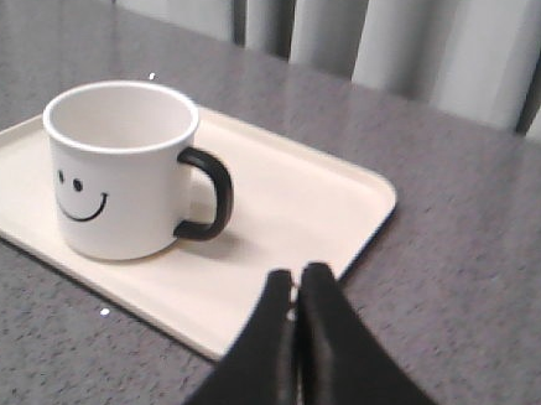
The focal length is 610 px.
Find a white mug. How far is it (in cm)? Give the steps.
Pixel: (120, 135)
Edge pixels: (127, 80), (152, 252)
Size in pixels = √((152 − 127)² + (252 − 80)²) = 174 px
Physical size ≈ 12.0 cm
Depth = focal length × physical size / size in pixels = 610 × 12.0 / 174 = 42.1 cm
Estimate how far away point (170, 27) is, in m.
0.780
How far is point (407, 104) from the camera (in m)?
0.666
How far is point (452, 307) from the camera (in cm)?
39.7
